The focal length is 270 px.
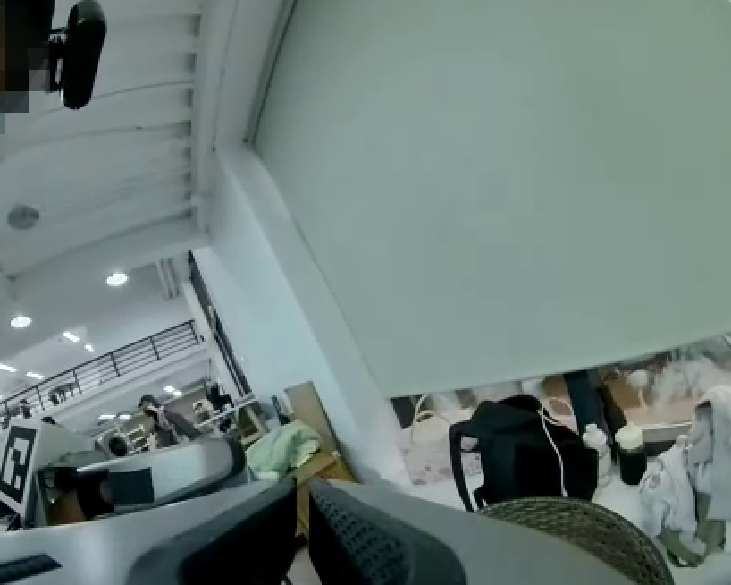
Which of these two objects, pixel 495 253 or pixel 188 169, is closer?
pixel 495 253

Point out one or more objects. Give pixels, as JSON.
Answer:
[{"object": "wicker chair", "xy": [596, 534]}]

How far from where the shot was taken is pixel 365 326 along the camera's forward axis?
4.296 ft

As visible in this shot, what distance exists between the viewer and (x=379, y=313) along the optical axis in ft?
3.969

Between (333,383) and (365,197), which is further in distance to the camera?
(333,383)

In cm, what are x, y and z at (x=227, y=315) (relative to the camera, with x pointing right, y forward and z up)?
(-148.9, 268.6, -21.5)

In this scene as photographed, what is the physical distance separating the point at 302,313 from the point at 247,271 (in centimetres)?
69.4

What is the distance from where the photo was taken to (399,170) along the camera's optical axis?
932mm

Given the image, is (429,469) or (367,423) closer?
(429,469)

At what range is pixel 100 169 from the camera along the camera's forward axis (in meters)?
1.228

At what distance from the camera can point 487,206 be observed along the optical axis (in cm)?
75.9

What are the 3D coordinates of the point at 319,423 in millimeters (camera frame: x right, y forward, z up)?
(-280, 1583, -838)

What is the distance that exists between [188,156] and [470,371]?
2217 mm

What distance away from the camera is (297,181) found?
137.2 cm

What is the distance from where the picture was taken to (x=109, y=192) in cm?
140.9

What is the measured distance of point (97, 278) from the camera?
1.616 meters

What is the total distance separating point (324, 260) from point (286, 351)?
0.647m

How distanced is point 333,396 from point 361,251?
0.742 meters
